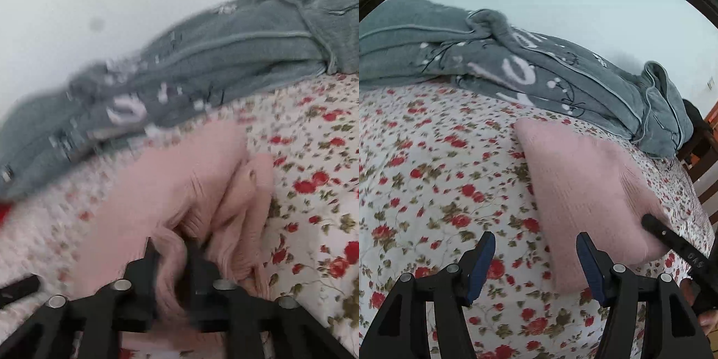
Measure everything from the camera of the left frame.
**Looking at this photo, what's the depth of the surface at (307, 172), in mm?**
Roughly 198 mm.

**Checking: how far is the surface at (324, 259) from the surface at (56, 92), in mm?**
Approximately 780 mm.

**Let me know the depth of the surface at (182, 86). Give it in mm.**
420 mm, roughly.

**Compared with the surface at (324, 259), is the surface at (339, 158) farther from the camera? True or false?**
True.

**What distance separates the surface at (56, 92) from the camera, in mm?**
The surface at (56, 92) sits about 588 mm away.

